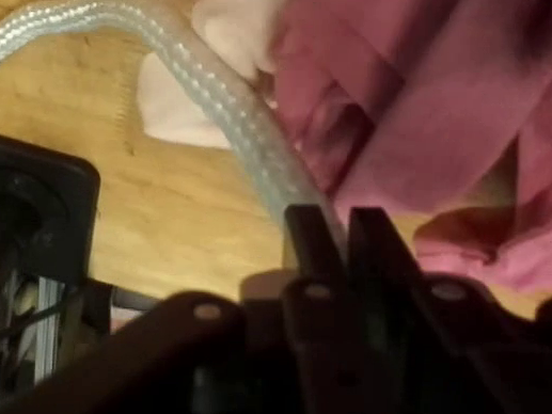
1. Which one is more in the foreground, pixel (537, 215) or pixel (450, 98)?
pixel (450, 98)
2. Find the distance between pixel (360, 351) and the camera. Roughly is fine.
~4 inches
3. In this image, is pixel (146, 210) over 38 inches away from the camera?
no
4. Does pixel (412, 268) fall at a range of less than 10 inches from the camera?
yes
